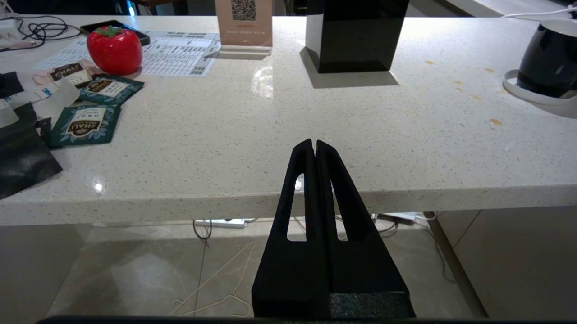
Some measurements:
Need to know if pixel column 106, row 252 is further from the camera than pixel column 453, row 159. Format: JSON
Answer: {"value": true}
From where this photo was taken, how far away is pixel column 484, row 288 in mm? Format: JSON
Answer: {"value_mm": 1026}
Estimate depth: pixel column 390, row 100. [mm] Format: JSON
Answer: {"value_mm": 457}
